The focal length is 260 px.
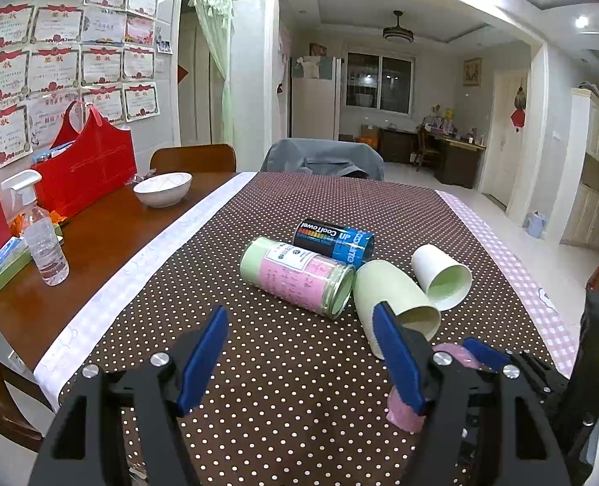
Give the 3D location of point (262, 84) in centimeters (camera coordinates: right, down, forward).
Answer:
(-33.5, -145.8, 203.5)

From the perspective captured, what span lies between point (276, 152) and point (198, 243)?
0.714 meters

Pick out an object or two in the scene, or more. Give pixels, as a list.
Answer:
- pink cup (406, 411)
- white bowl (163, 187)

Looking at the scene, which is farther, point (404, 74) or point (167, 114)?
point (404, 74)

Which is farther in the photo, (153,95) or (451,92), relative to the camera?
(451,92)

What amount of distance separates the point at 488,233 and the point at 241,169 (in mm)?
2297

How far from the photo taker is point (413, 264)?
35.5 centimetres

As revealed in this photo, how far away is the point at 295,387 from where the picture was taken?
0.217 metres

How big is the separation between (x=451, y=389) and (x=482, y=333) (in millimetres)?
283

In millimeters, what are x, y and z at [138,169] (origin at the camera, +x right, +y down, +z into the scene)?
(-829, -377, 1104)

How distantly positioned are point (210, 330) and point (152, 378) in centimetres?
3.5

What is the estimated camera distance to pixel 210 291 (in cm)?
33.4

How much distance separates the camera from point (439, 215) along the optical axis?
584 millimetres

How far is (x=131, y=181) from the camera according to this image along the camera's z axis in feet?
2.637

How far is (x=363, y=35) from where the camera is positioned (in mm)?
3526

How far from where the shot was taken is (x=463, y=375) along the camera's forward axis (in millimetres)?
68

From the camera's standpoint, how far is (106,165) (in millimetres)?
675

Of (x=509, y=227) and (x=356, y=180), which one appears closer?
(x=356, y=180)
